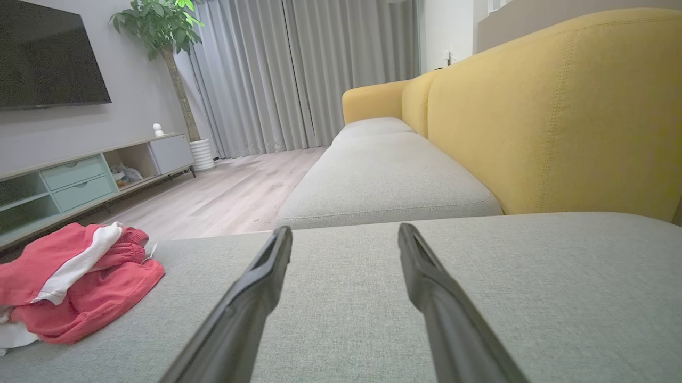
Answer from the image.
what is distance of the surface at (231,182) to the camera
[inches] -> The depth is 97.4 in.
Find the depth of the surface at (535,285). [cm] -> About 26.6 cm from the camera.
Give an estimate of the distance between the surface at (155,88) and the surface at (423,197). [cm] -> That's roughly 341.0 cm.
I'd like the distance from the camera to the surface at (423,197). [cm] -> About 61.6 cm from the camera.
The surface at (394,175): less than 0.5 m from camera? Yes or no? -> no
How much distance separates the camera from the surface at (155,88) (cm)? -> Looks like 282.3 cm.
